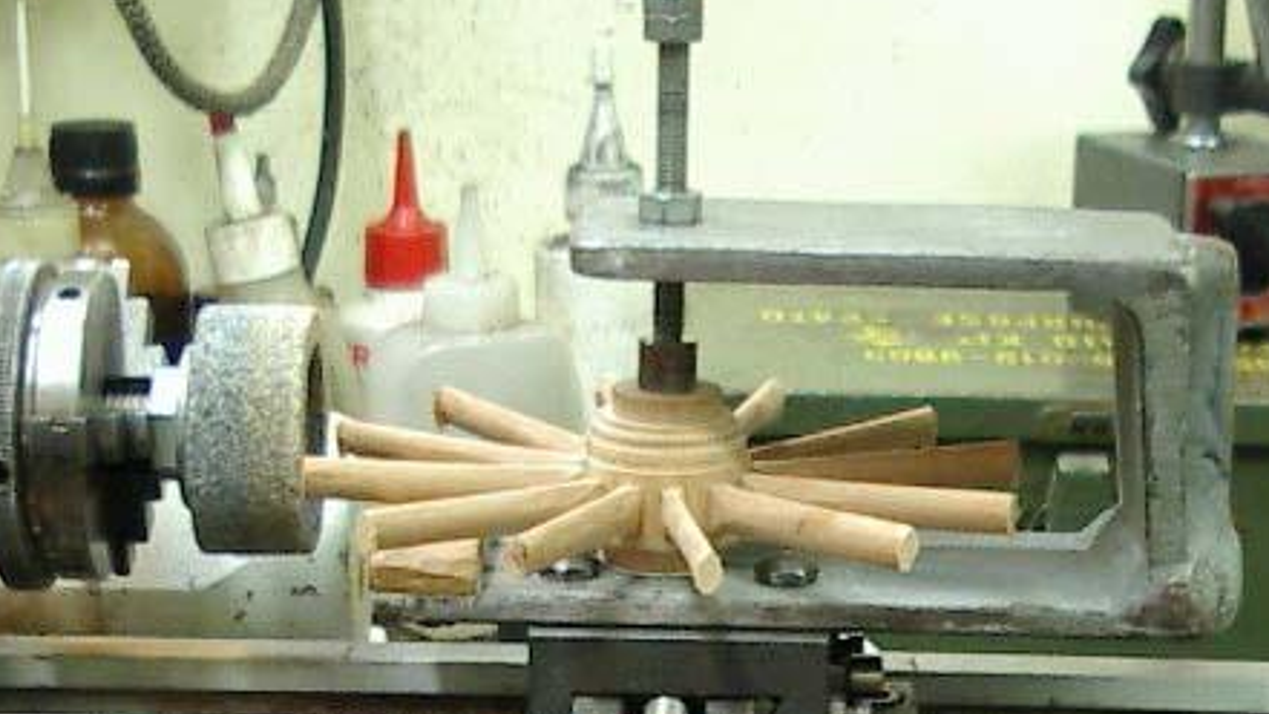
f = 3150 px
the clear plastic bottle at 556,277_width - 1.3 in.
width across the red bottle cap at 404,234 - 0.9 in.
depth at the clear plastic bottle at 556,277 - 35.2 in.
